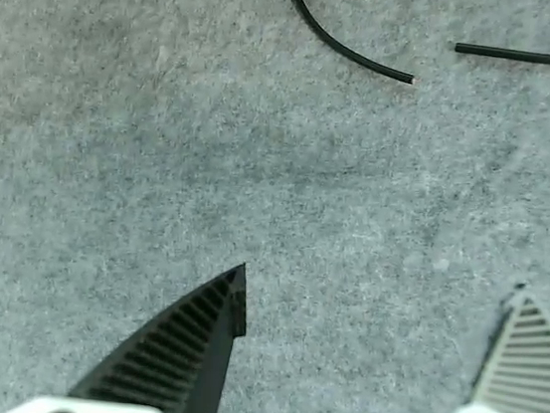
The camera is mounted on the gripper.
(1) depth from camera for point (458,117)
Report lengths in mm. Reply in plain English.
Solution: From the viewpoint of this photo, point (458,117) is 198 millimeters away.
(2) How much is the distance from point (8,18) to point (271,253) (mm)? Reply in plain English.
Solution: Point (8,18) and point (271,253) sit about 223 millimeters from each other.
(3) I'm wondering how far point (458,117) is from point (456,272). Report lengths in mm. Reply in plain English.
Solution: Going straight from point (456,272) to point (458,117) covers 67 millimeters.
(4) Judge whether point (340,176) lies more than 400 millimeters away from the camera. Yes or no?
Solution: no
